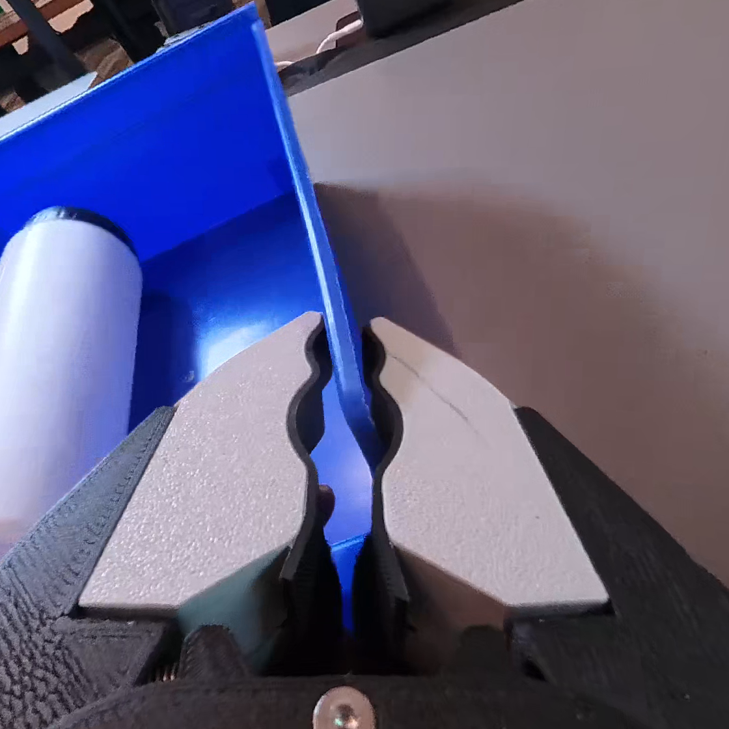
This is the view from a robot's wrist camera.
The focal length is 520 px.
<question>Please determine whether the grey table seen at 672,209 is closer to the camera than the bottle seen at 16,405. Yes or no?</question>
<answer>No</answer>
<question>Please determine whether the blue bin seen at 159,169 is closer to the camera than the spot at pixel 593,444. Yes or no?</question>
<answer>No</answer>
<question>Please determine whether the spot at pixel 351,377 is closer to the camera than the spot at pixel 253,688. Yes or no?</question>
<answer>No</answer>
